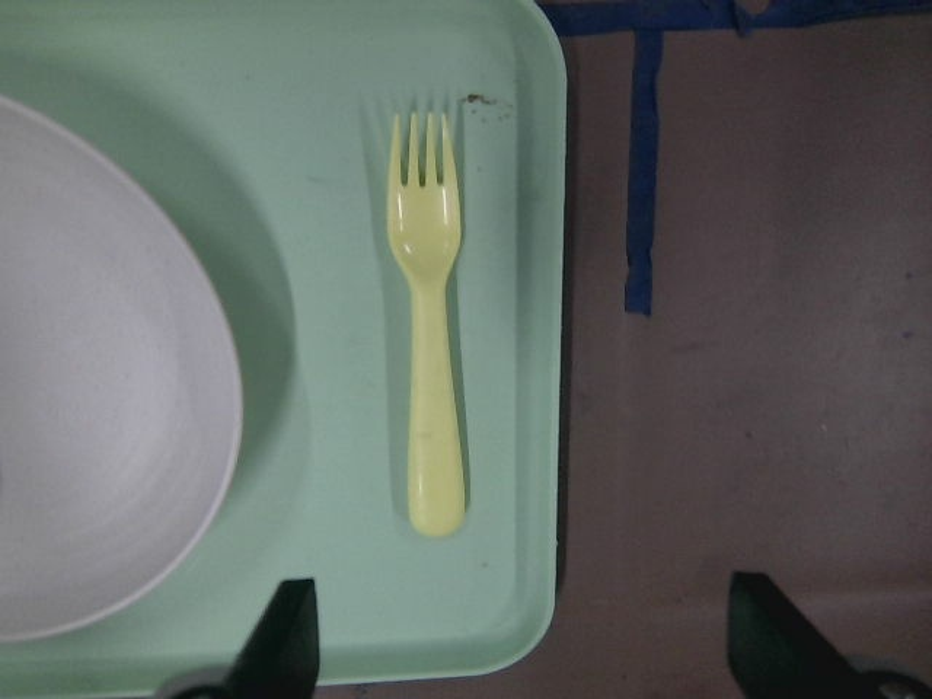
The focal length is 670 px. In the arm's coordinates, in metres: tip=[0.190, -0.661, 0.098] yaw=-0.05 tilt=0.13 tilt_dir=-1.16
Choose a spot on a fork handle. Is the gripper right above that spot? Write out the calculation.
Fork handle: at (434, 457)
Spot straight below the gripper: (485, 442)
Offset right in the image ≈ -0.020 m
Offset up in the image ≈ -0.004 m
Image right, in the arm's axes = (cos(yaw), sin(yaw)) = (cos(-0.05), sin(-0.05)) = (0.999, -0.050)
Image up, in the arm's axes = (-sin(yaw), cos(yaw)) = (0.050, 0.999)
Move = offset right · image right + offset up · image up = -0.020 · (0.999, -0.050) + (-0.004) · (0.050, 0.999) = (-0.020, -0.003) m
Goal = tip + move = (0.190, -0.661) + (-0.020, -0.003) = (0.170, -0.664) m
Distance to move = √((-0.020)² + (-0.003)²) = 0.02022 m
Lined up (within 0.02 m)? 0.02022 ≥ 0.02, so no
